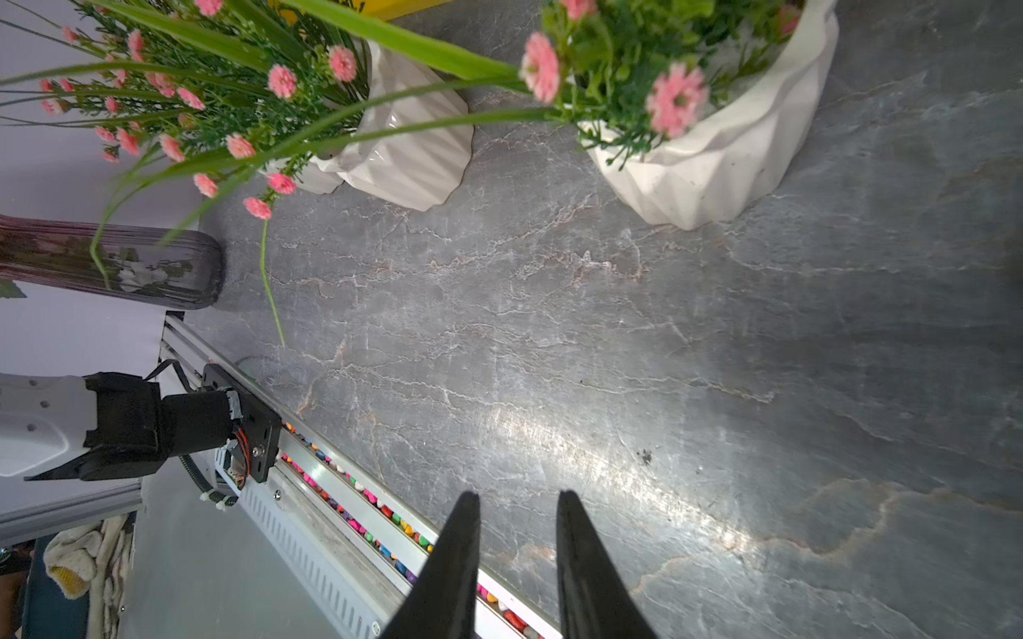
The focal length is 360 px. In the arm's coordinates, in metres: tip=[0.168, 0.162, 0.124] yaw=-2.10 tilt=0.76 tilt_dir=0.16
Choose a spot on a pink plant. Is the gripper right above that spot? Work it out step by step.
Pink plant: at (541, 74)
Going straight down, the gripper lands at: (629, 430)
Error right in the picture ≈ 0.023 m, after correcting for the viewing angle (in raw pixels, the point is left of the landing spot)
Error up in the picture ≈ 0.089 m
Picture right, in the arm's axes = (cos(yaw), sin(yaw)) = (cos(-2.10), sin(-2.10)) = (-0.505, -0.863)
Picture up, in the arm's axes = (-sin(yaw), cos(yaw)) = (0.863, -0.505)
Move = error right × picture right + error up × picture up = 0.023 × (-0.505, -0.863) + 0.089 × (0.863, -0.505) = (0.065, -0.065) m
Target = tip + move = (0.168, 0.162) + (0.065, -0.065) = (0.233, 0.097) m
Length of the move = √(0.065² + (-0.065)²) = 0.092 m
Lined up (within 0.02 m)? 0.092 ≥ 0.02, so no
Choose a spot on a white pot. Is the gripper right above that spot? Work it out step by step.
White pot: at (694, 182)
Going straight down, the gripper lands at: (629, 430)
Error right in the picture ≈ 0.042 m
Error up in the picture ≈ 0.097 m
Picture right, in the arm's axes = (cos(yaw), sin(yaw)) = (cos(-2.10), sin(-2.10)) = (-0.505, -0.863)
Picture up, in the arm's axes = (-sin(yaw), cos(yaw)) = (0.863, -0.505)
Move = error right × picture right + error up × picture up = 0.042 × (-0.505, -0.863) + 0.097 × (0.863, -0.505) = (0.063, -0.085) m
Target = tip + move = (0.168, 0.162) + (0.063, -0.085) = (0.231, 0.077) m
Length of the move = √(0.063² + (-0.085)²) = 0.106 m
Lined up (within 0.02 m)? 0.106 ≥ 0.02, so no
